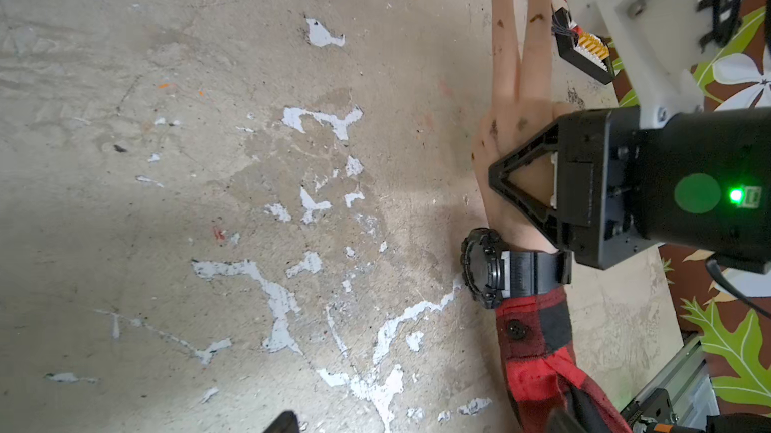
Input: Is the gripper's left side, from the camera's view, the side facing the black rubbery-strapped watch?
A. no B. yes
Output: A.
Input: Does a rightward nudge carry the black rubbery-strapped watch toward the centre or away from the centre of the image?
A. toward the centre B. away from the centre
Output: B.
